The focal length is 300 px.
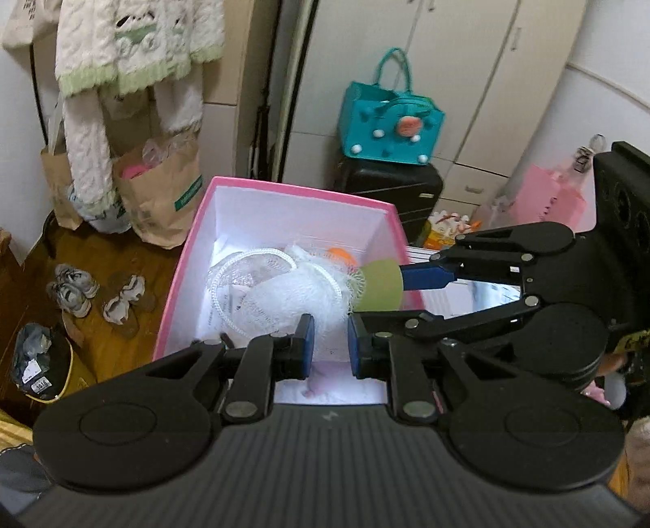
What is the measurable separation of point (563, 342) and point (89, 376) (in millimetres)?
1064

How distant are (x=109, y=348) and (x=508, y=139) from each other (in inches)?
69.23

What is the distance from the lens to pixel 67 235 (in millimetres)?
1015

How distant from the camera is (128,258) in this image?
1046 millimetres

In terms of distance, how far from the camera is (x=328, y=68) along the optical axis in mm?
835

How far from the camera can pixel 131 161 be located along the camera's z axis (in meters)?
0.832

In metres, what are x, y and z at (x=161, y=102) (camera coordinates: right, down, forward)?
(-0.559, -0.497, 0.823)

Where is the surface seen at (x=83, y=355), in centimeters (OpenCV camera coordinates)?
(-86.1, 37.2, 76.2)

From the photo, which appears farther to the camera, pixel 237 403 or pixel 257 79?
pixel 257 79

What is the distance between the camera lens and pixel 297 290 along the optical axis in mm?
162

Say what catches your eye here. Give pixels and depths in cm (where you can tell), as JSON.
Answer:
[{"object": "green ball", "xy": [380, 284], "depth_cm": 17.9}, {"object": "orange ball", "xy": [341, 255]}, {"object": "white mesh pouf", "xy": [280, 293]}, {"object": "pink box", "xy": [185, 260], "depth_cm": 23.1}]

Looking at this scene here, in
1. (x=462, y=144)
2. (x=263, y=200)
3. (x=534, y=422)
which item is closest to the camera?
(x=534, y=422)

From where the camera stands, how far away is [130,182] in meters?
0.749

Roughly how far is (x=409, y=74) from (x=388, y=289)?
0.936m

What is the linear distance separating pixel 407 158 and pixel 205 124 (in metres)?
0.763

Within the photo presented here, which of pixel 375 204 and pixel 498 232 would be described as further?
pixel 375 204

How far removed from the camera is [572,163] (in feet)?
2.684

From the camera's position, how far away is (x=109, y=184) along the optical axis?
2.067 feet
